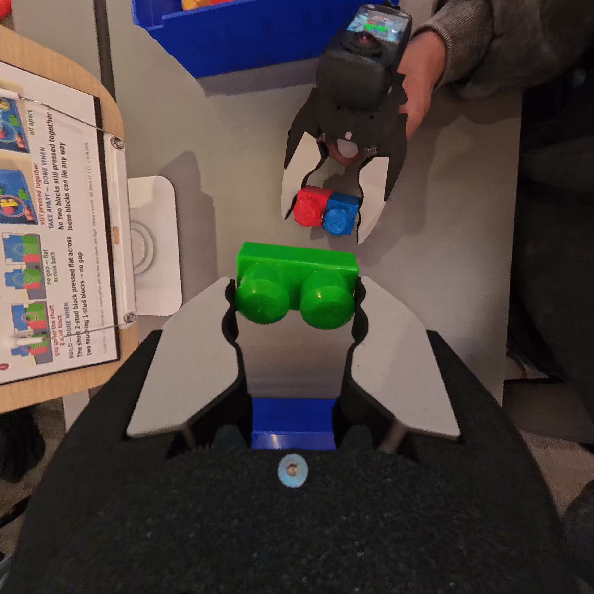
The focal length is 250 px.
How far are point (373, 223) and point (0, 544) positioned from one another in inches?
115.99

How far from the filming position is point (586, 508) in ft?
0.725

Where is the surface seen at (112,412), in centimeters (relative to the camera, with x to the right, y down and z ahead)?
(-4.7, 2.9, 6.3)

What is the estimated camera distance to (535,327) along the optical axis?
0.349 meters

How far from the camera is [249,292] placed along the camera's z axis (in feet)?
0.373

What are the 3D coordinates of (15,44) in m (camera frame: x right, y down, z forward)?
(-0.248, -0.223, 0.220)

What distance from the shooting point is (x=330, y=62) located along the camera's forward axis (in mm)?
138

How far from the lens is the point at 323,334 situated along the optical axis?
0.384 meters

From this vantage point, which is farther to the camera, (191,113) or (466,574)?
(191,113)

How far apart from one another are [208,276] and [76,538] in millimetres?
387

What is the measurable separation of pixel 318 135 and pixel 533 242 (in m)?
0.307

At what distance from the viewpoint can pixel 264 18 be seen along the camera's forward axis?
27.7 cm

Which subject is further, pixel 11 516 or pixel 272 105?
pixel 11 516

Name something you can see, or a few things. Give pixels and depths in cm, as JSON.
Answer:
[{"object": "green block", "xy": [296, 282], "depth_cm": 13.0}]

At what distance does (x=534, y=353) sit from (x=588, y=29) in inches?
14.96

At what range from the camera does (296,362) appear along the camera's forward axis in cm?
39.6

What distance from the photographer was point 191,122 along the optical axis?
0.382 meters

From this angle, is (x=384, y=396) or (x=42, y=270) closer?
(x=384, y=396)
